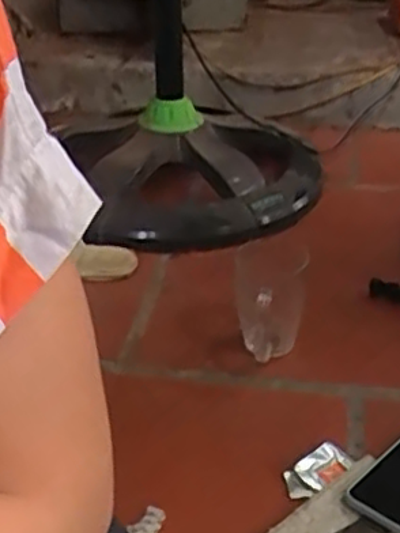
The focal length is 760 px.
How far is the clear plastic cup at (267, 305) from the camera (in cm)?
84.7
